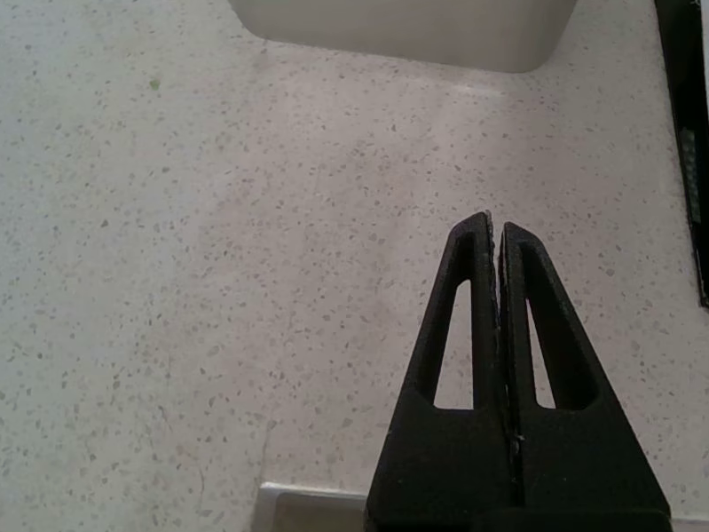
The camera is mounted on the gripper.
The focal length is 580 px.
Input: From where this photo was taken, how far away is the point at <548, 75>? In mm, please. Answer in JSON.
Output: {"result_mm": 370}
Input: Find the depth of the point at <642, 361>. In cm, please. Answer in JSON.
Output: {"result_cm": 27.8}
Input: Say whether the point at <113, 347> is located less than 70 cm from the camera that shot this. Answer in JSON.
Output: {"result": true}
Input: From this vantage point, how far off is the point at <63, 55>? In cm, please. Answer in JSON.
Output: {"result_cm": 42.7}
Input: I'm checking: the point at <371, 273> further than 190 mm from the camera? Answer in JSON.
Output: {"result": true}
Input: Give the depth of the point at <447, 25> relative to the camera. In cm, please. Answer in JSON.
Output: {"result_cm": 33.9}
